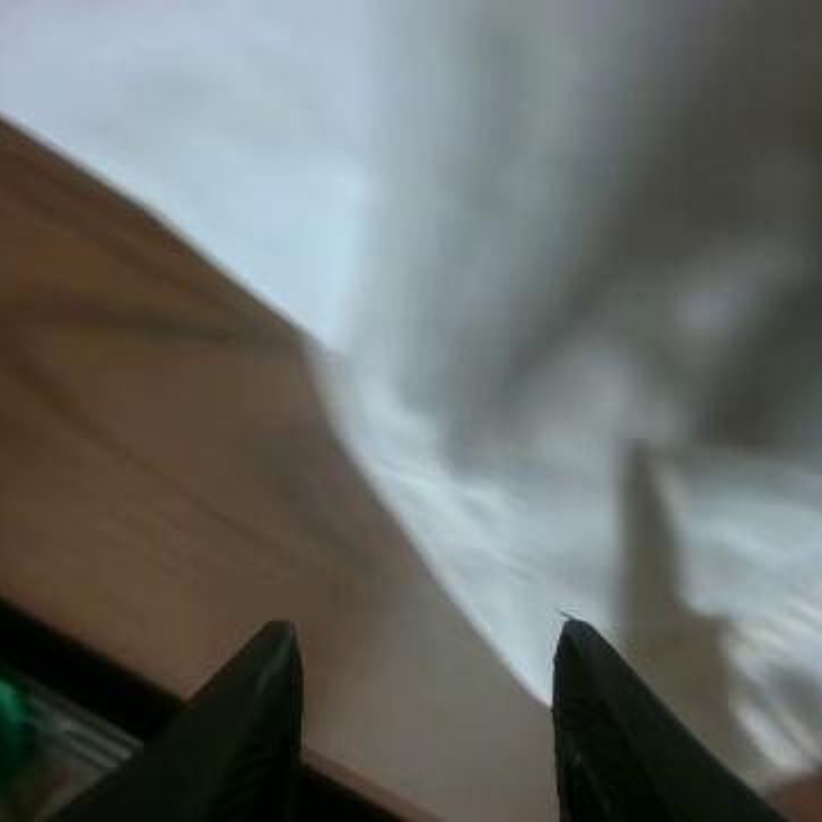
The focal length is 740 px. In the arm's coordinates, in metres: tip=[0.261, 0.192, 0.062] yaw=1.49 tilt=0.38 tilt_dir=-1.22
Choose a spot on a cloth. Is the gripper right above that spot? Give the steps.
Cloth: at (713, 441)
Spot straight below the gripper: (555, 386)
Error right in the picture: about 0.033 m
Error up in the picture: about -0.005 m
Picture right, in the arm's axes = (cos(yaw), sin(yaw)) = (cos(1.49), sin(1.49)) = (0.081, 0.997)
Picture up, in the arm's axes = (-sin(yaw), cos(yaw)) = (-0.997, 0.081)
Move = error right * picture right + error up * picture up = 0.033 * (0.081, 0.997) + (-0.005) * (-0.997, 0.081) = (0.008, 0.032) m
Target = tip + move = (0.261, 0.192) + (0.008, 0.032) = (0.269, 0.224) m
Length of the move = sqrt(0.008^2 + 0.032^2) = 0.033 m
Lined up (within 0.02 m)? 0.033 >= 0.02, so no
